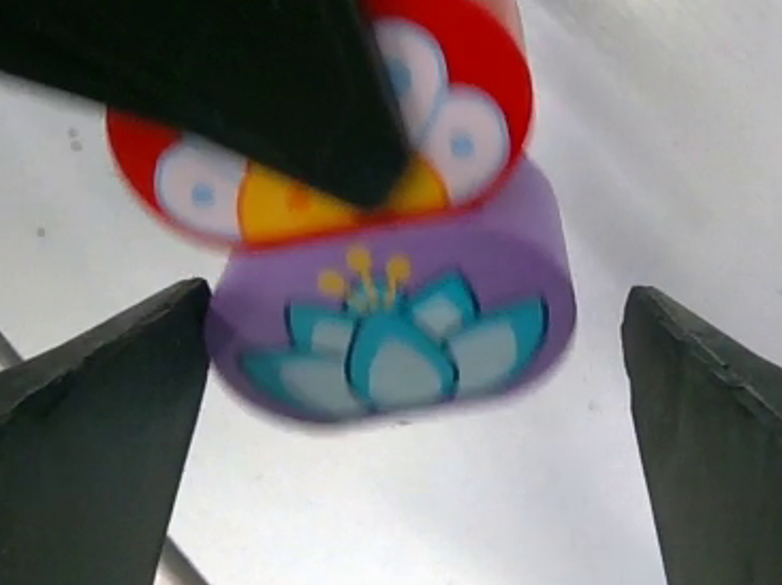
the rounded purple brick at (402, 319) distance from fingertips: 1.3 centimetres
